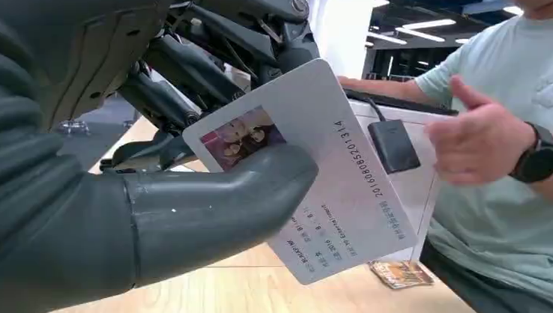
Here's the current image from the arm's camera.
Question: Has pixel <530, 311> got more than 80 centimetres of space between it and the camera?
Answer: no

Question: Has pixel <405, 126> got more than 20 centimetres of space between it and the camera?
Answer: yes

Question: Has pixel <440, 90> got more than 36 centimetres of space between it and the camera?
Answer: yes

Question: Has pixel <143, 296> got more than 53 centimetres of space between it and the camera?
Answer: no

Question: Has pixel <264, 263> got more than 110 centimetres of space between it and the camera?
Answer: no

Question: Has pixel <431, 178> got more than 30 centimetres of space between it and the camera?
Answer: yes

